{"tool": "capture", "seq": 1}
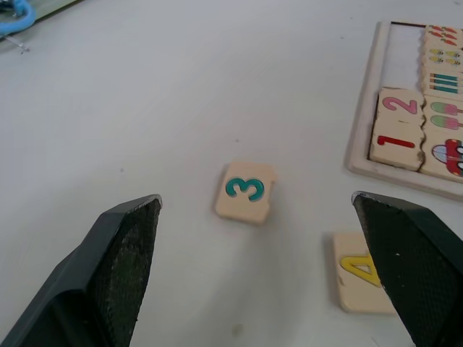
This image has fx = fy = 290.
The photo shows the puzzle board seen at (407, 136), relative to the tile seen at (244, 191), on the right.
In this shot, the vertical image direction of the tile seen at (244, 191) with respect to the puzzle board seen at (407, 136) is down.
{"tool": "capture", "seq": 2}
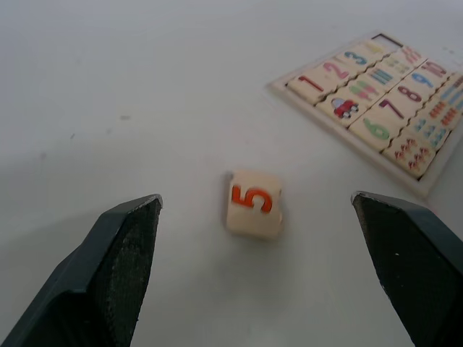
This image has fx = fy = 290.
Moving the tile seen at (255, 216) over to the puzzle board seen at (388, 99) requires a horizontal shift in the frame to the right.
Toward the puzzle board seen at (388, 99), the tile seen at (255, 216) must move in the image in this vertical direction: up.
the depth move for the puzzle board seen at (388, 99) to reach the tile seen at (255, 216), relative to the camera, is closer
